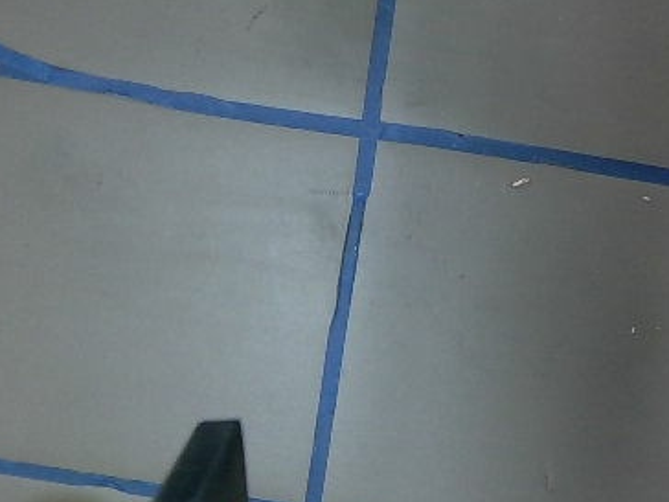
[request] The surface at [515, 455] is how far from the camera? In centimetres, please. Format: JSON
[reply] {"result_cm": 51.0}
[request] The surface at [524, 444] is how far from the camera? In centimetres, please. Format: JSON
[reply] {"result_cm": 50.8}
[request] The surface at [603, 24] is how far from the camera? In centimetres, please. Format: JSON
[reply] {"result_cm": 45.1}
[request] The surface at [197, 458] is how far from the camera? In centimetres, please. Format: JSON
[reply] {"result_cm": 13.3}
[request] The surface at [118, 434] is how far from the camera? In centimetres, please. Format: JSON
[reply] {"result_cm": 53.6}
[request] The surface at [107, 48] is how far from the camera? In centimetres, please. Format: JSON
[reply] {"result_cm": 48.6}
